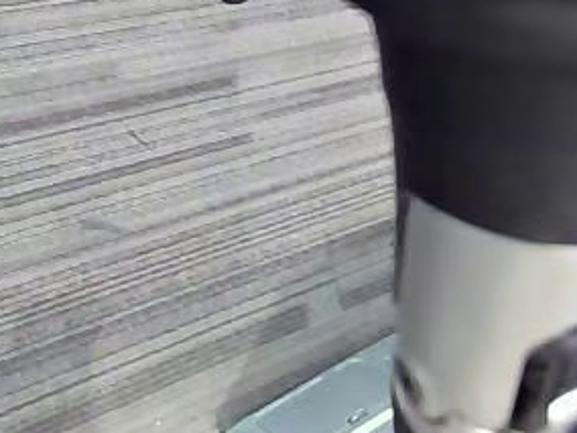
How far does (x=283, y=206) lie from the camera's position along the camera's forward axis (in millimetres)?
731

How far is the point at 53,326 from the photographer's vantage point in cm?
59.5

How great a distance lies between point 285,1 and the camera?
0.715 metres

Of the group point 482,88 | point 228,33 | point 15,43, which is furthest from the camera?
point 228,33

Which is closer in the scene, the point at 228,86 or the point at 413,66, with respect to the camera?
the point at 413,66

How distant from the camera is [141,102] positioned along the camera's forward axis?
0.627 meters

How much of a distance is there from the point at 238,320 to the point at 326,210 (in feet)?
0.557

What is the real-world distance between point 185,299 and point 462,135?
2.002ft

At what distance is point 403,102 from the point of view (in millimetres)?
89

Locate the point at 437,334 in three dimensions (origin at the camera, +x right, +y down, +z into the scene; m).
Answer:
(0.024, 0.019, 0.109)

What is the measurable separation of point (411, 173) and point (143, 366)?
0.601 meters

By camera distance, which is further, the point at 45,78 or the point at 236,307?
the point at 236,307

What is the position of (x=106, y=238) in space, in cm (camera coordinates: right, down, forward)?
(-18.7, 2.4, 61.8)

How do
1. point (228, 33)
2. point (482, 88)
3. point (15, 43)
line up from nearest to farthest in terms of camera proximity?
point (482, 88) < point (15, 43) < point (228, 33)

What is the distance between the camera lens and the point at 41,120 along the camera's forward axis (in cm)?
57.4

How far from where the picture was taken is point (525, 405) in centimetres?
11.3

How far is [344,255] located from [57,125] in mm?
381

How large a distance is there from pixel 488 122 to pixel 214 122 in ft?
2.006

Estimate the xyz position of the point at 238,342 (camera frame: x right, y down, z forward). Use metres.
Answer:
(-0.058, 0.139, 0.709)

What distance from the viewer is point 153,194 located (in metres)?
0.642

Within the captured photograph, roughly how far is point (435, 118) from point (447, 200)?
1.3cm

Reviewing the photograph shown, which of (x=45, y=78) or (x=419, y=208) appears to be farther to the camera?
(x=45, y=78)

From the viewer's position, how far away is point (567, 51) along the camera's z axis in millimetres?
71
